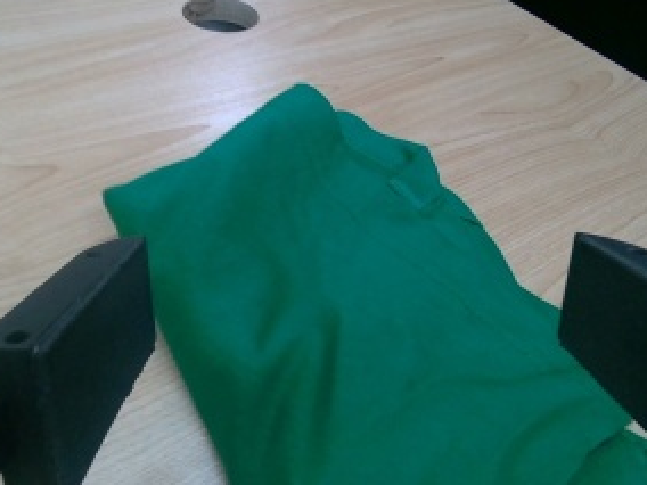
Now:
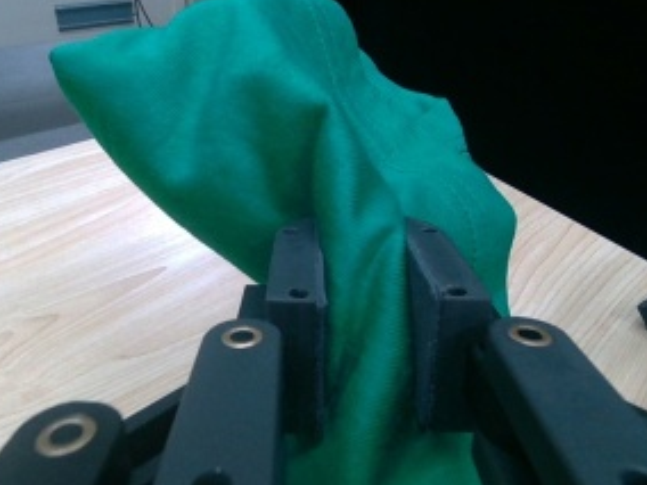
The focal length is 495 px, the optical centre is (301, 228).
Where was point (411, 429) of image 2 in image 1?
moved
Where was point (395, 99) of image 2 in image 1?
moved
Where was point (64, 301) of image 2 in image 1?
[67, 150]
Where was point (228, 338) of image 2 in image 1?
on the gripper
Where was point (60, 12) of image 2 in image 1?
out of view
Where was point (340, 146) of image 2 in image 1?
moved
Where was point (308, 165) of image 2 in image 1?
moved
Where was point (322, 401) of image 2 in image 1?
on the gripper
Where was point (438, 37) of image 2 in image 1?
out of view
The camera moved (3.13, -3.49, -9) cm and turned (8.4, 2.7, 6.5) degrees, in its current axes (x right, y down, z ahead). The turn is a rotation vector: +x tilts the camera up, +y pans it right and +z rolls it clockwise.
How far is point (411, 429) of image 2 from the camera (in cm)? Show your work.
Same point in image 1: it moved, so can't triangulate
Depth by eye: about 8.6 cm
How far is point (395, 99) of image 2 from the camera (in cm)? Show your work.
Same point in image 1: it moved, so can't triangulate
Depth by eye: about 14.1 cm
